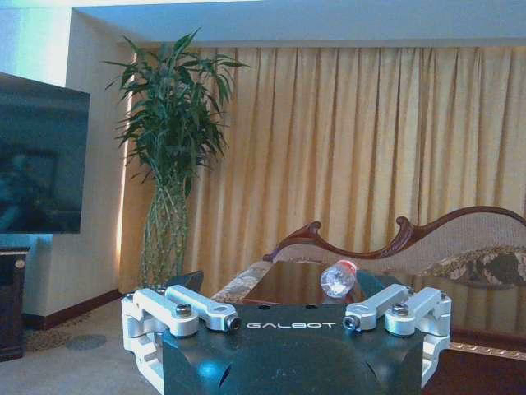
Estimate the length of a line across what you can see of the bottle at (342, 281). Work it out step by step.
Actual size: about 6.9 cm
Edge pixels: (328, 267), (350, 289)
Size in the image = sqrt((350 - 328)^2 + (289 - 267)^2) = 31 px
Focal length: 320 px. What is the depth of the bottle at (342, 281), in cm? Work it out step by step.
Depth = focal length * actual size / size in the image = 320 * 6.9 / 31 = 71.2 cm
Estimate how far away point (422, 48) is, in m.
2.606
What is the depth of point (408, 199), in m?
2.546
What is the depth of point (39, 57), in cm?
228.2
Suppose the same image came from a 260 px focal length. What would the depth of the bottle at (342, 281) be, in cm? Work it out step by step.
Depth = focal length * actual size / size in the image = 260 * 6.9 / 31 = 57.9 cm
